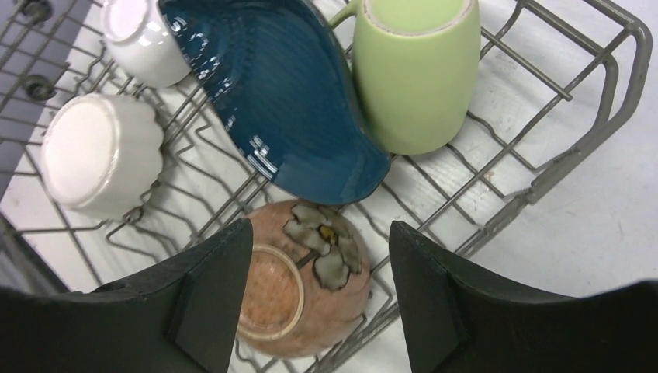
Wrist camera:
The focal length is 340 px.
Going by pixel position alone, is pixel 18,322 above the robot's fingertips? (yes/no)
No.
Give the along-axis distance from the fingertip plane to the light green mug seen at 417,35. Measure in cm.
~8.4 cm.
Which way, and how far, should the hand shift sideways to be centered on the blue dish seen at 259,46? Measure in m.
Left: 0.045 m.
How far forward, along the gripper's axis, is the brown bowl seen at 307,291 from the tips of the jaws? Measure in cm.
~0.9 cm.
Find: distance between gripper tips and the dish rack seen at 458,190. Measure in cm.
~15.4 cm.
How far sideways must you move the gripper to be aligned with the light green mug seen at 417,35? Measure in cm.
Right: 4.9 cm.
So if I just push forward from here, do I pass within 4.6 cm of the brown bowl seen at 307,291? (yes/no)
No.
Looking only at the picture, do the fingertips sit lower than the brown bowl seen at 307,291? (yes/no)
No.
